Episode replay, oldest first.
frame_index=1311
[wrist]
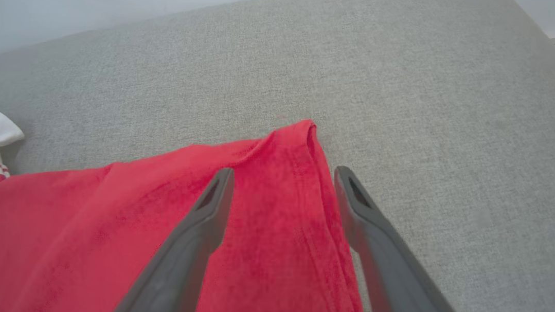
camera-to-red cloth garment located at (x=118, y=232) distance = 19.0 centimeters
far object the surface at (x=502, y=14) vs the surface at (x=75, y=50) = The surface at (x=75, y=50)
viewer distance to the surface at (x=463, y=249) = 15.6 centimeters
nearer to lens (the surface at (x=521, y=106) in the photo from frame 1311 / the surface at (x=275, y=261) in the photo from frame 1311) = The surface at (x=275, y=261) in the photo from frame 1311
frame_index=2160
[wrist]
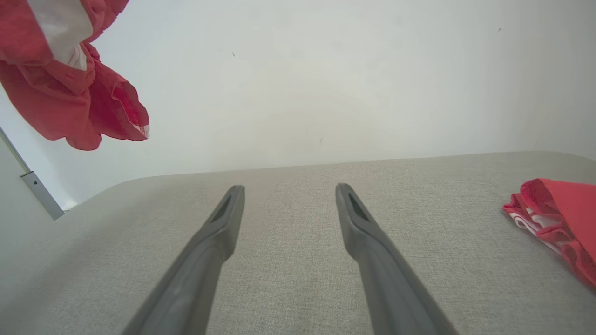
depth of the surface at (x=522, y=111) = 47.4 centimeters
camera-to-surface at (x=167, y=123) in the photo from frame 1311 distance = 22.9 centimeters
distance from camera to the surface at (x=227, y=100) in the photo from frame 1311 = 23.4 centimeters
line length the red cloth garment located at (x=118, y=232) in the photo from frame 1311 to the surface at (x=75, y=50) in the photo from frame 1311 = 25.2 centimeters
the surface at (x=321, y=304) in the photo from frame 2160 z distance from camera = 19.9 centimeters
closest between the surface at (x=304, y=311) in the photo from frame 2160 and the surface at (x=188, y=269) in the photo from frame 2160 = The surface at (x=188, y=269) in the photo from frame 2160
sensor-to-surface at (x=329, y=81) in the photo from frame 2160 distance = 53.4 centimeters
